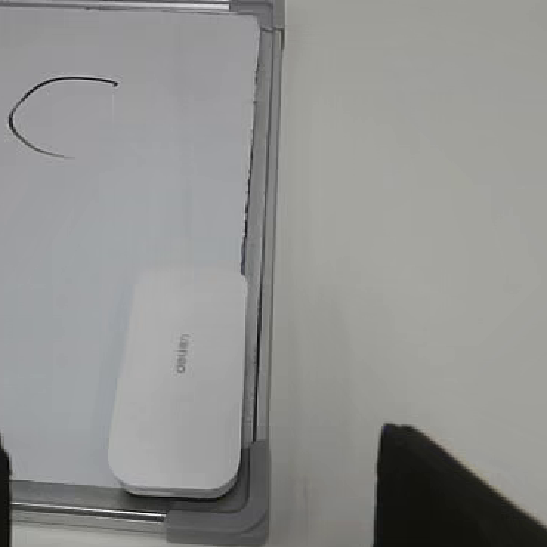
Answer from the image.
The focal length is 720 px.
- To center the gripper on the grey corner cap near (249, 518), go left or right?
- Should be right.
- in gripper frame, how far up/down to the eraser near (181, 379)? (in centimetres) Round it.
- You'd move 10 centimetres down.
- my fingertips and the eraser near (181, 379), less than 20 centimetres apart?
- No.
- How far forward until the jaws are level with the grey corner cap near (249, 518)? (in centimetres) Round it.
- 16 centimetres more.
